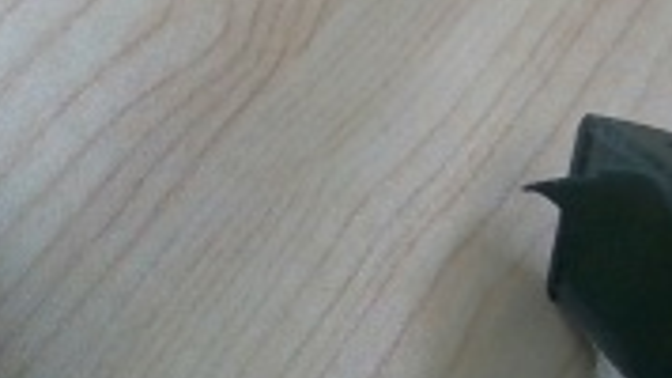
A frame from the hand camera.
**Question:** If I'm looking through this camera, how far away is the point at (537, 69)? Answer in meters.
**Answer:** 0.123 meters

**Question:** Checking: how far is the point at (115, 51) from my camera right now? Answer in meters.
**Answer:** 0.112 meters

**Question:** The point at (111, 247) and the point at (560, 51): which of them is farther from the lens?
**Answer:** the point at (560, 51)

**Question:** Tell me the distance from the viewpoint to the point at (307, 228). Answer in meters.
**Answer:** 0.106 meters

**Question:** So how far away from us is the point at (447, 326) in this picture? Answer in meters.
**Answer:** 0.105 meters

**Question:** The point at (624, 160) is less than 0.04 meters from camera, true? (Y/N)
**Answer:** N

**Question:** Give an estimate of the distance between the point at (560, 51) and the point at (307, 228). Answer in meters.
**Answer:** 0.047 meters

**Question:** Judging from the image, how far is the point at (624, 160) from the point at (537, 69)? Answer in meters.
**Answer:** 0.039 meters

